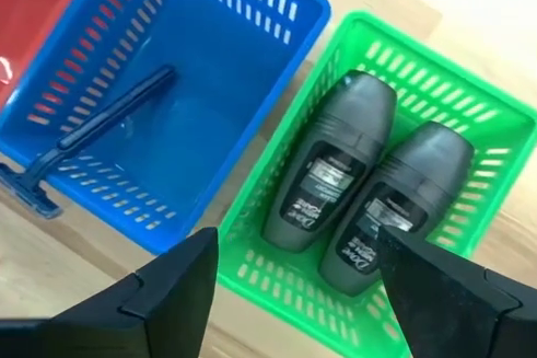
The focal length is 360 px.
How should the jaws travel relative to themselves to get to the green basket located at <492, 133>?
Answer: 109 mm right, 16 mm up, 96 mm forward
